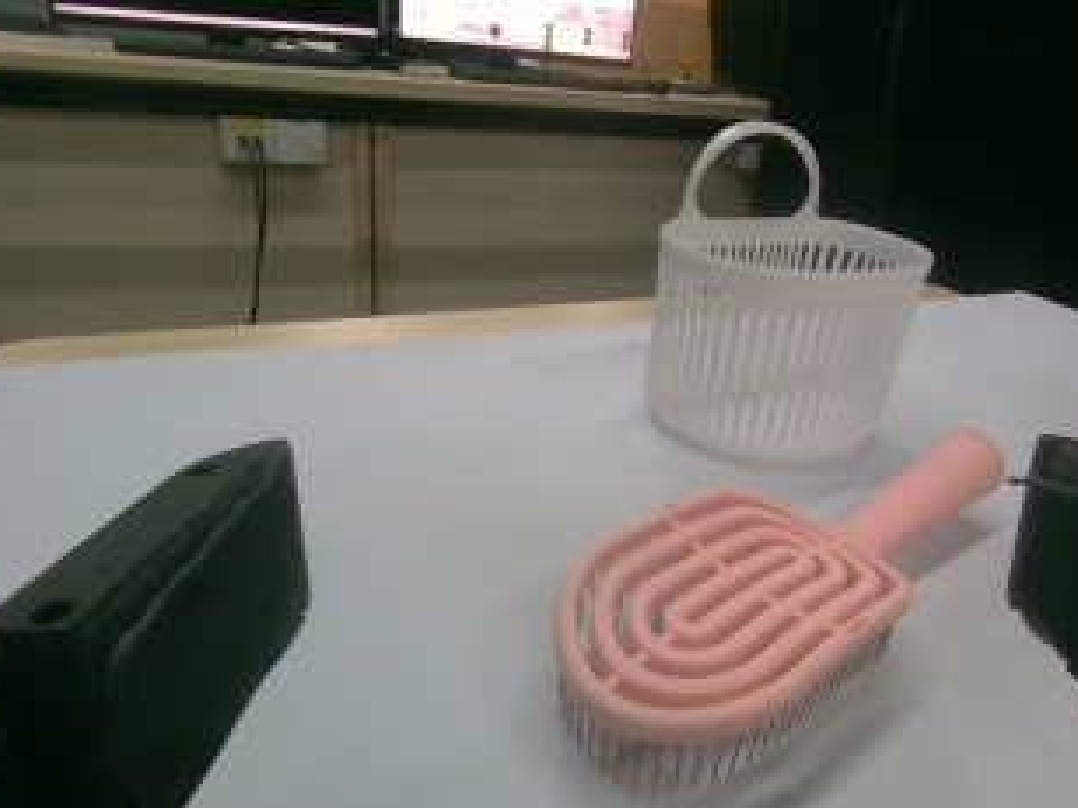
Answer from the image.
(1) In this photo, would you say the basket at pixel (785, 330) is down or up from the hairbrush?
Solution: up
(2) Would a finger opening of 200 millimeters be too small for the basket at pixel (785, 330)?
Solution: no
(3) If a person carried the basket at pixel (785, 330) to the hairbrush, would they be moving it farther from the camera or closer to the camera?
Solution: closer
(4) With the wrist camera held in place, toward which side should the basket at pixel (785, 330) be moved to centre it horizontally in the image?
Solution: left
